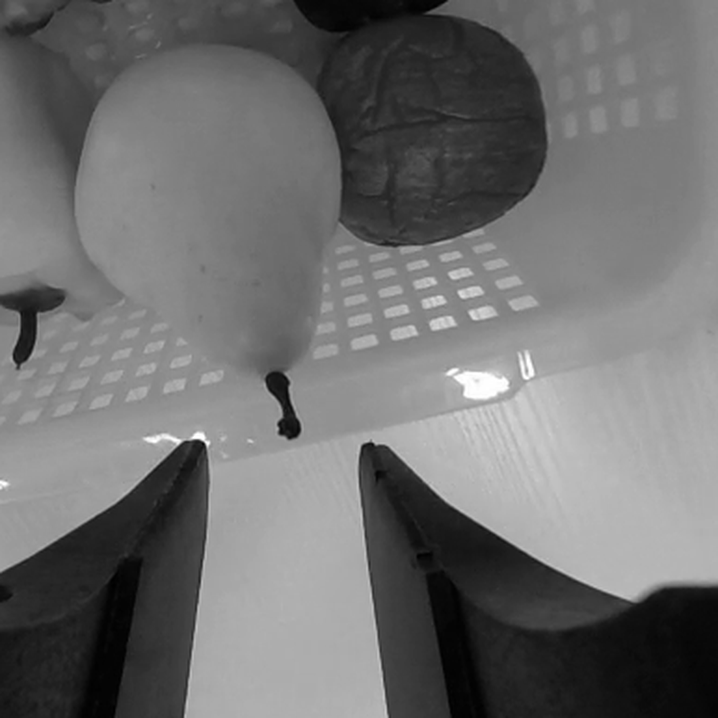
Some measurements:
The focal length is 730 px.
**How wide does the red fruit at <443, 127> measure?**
about 2.3 inches

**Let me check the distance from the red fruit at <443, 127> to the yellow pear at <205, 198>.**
about 2.6 inches

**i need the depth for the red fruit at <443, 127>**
about 7.4 inches

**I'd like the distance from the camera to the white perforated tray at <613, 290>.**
about 6.8 inches

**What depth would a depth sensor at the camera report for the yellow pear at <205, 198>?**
about 7.0 inches

